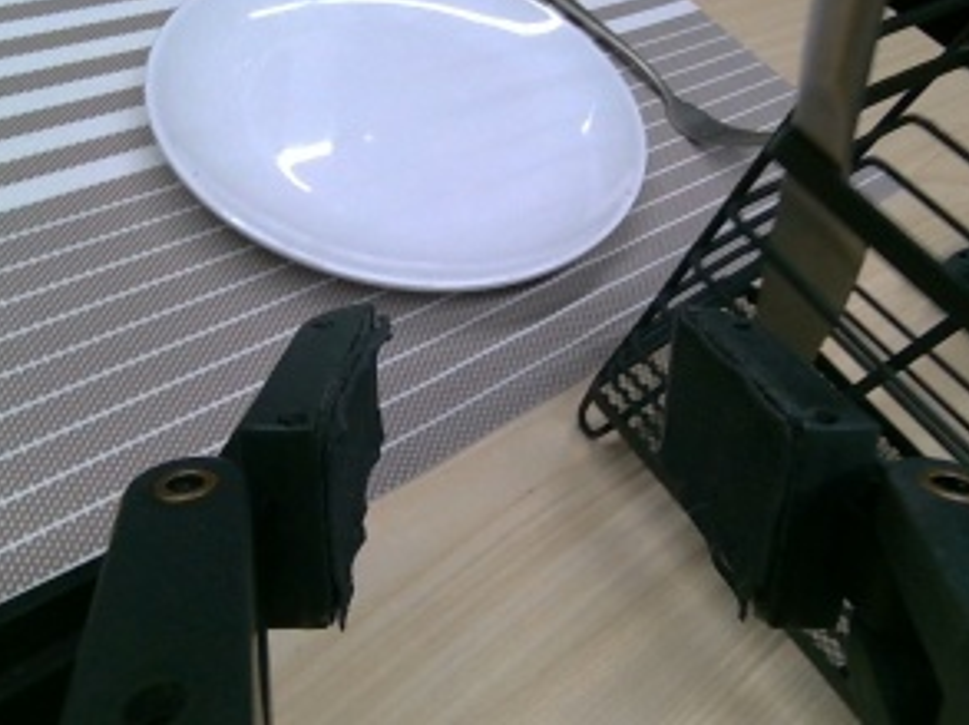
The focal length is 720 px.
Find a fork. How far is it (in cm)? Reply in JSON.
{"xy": [696, 124], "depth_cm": 34.2}
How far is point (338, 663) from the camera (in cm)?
18.6
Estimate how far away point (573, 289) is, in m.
0.272
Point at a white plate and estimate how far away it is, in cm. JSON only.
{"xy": [395, 120], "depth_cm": 30.0}
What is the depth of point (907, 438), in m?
0.261
